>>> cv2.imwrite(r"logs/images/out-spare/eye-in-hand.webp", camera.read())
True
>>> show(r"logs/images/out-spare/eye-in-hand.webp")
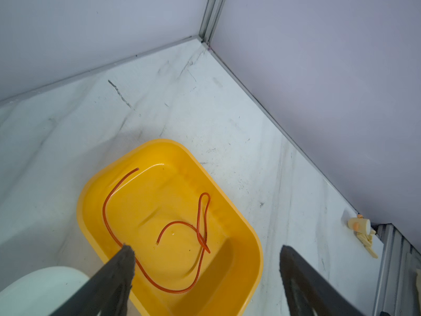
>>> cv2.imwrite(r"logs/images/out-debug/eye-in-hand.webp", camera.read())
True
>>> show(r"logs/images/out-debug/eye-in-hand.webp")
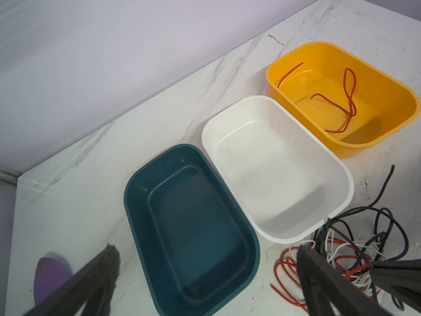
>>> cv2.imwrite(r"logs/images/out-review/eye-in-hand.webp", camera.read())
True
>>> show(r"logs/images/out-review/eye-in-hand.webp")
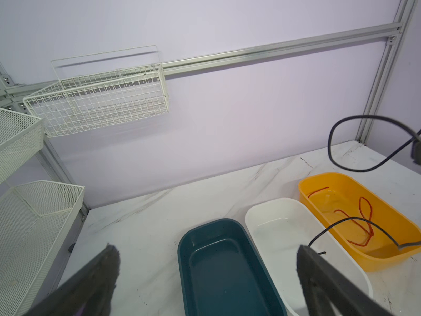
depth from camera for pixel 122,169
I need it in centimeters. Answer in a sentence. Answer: From the look of it, pixel 122,169 is 63.6cm from the camera.
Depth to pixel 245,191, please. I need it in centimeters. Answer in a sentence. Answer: Seen from the camera, pixel 245,191 lies at a depth of 61.3cm.
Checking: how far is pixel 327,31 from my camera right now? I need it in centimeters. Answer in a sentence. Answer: Pixel 327,31 sits 56.1cm from the camera.
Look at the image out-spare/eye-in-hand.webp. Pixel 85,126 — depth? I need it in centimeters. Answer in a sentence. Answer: Along the camera's viewing axis, pixel 85,126 is 30.3cm out.
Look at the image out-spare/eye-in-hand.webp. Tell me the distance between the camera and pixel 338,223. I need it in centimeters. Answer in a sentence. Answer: The picture puts pixel 338,223 at a depth of 42.2cm.
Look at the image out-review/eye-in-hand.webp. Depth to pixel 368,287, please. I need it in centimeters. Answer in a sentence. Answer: The distance between the lens and pixel 368,287 is 30.9cm.
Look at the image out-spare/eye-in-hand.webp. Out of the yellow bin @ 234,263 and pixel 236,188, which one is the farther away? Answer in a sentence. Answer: From the camera's viewpoint, the farther of the yellow bin @ 234,263 and pixel 236,188 is pixel 236,188.
